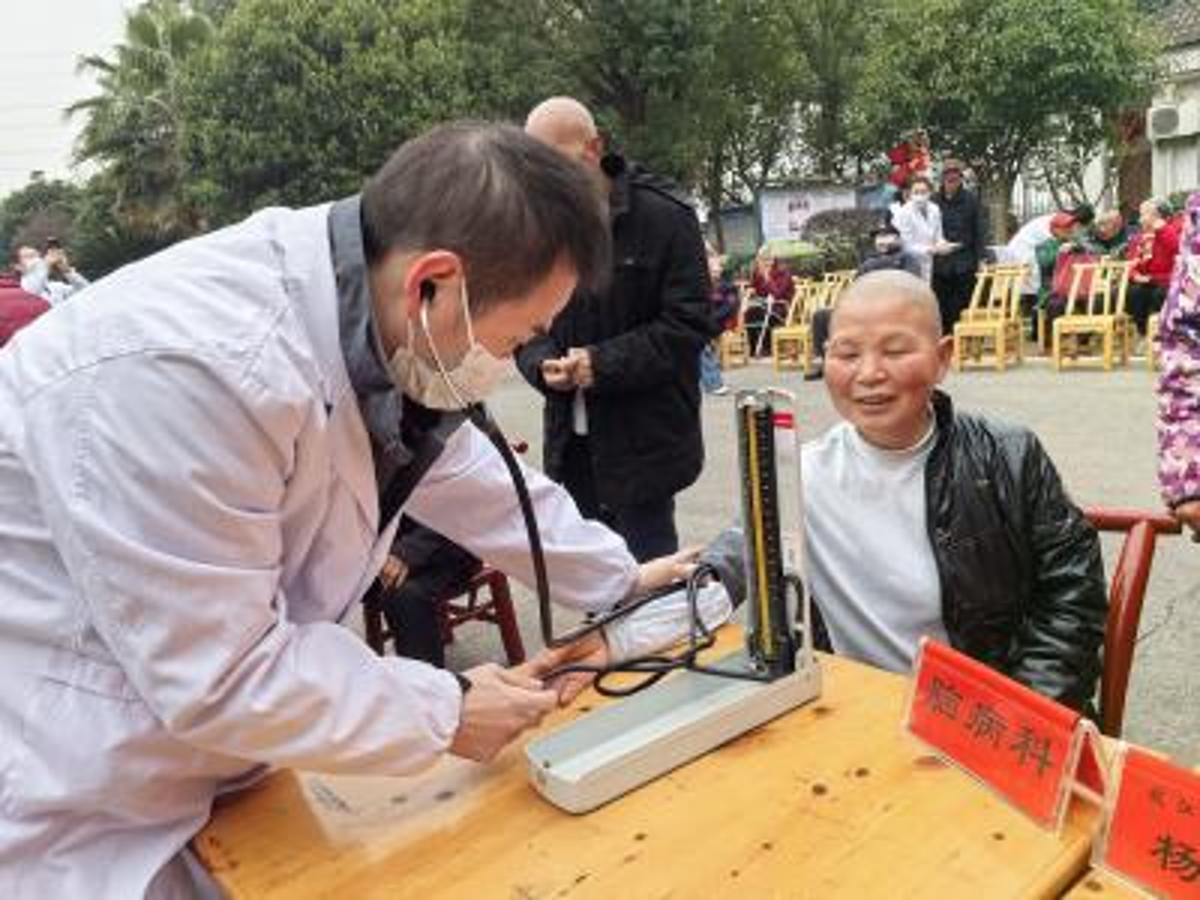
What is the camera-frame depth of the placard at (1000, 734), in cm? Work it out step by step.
Edges: (913, 691), (1075, 776)
Actual size across the line of sight ≈ 17.7 cm
Size in the image = √((1075 − 913)² + (776 − 691)²) = 183 px
Focal length ≈ 940 px
Distance from the camera = focal length × actual size / size in the image = 940 × 17.7 / 183 = 90.9 cm
